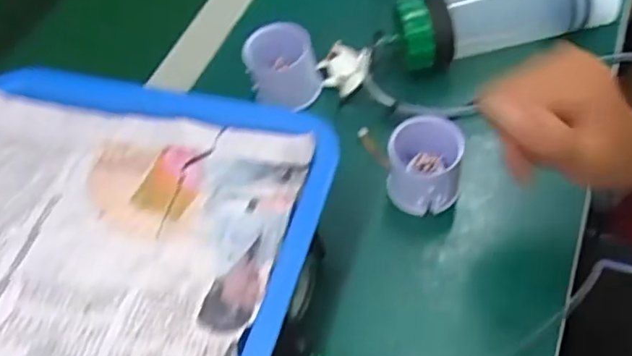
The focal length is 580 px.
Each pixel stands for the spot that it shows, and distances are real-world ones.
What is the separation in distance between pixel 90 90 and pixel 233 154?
12.1 centimetres

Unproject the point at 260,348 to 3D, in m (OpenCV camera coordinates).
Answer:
(-0.027, 0.088, 0.305)

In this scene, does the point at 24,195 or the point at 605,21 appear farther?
the point at 605,21

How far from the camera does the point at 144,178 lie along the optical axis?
1.234 ft

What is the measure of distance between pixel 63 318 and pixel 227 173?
0.118m

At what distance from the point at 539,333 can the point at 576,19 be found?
0.280 m

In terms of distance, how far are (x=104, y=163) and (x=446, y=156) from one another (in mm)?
232

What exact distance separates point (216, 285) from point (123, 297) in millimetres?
51

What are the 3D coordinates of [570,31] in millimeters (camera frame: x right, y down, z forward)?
(227, -130, 485)

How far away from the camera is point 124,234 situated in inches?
13.94

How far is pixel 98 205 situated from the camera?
0.367 metres

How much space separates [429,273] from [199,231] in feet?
0.536

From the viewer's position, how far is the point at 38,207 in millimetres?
376

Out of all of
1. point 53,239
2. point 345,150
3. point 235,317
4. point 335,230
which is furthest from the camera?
point 345,150

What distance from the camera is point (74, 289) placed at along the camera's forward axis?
339 mm

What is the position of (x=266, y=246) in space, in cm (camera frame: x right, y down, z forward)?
(-2.6, 3.9, 33.5)

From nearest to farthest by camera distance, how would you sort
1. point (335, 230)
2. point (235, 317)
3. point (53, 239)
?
point (235, 317) < point (53, 239) < point (335, 230)

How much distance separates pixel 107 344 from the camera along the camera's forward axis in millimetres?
321

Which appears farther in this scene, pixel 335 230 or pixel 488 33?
pixel 488 33

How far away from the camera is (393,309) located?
1.282ft

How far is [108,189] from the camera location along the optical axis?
0.373m

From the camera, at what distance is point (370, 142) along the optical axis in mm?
465

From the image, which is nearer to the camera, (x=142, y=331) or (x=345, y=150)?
(x=142, y=331)
